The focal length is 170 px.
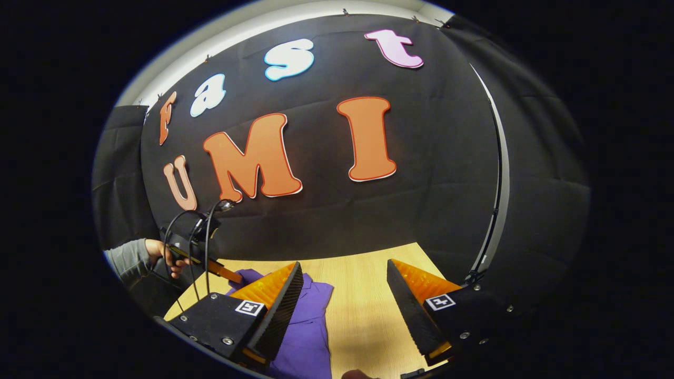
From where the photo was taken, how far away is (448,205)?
571mm

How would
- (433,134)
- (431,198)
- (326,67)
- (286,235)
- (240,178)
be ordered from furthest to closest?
(286,235), (431,198), (240,178), (433,134), (326,67)

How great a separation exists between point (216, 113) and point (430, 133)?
75.9cm

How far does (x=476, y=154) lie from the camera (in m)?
0.470

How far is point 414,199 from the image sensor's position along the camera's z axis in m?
0.579

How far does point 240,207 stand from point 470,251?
3.450 feet

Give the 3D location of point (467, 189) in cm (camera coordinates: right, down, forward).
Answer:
(51.2, -2.5, 52.9)

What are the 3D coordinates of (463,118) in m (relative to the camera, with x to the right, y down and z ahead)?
(0.447, -0.311, 0.421)

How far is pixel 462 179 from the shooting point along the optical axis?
1.701 ft

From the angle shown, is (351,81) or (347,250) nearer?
(351,81)

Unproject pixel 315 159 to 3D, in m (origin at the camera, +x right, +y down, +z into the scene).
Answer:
(-0.070, -0.122, 0.498)

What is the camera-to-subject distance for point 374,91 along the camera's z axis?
1.348 feet

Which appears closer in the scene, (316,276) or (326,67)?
(326,67)

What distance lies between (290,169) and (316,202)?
15.4 centimetres

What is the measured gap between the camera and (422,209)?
0.600 m

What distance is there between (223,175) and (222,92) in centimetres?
36.5

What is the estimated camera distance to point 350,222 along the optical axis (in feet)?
2.033

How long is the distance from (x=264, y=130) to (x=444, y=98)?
612mm

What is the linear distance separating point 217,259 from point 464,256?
4.386 ft

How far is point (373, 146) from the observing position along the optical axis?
0.483 metres

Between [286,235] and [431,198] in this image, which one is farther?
[286,235]

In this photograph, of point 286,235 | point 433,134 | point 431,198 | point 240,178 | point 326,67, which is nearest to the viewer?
point 326,67

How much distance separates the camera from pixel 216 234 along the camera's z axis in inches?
25.45
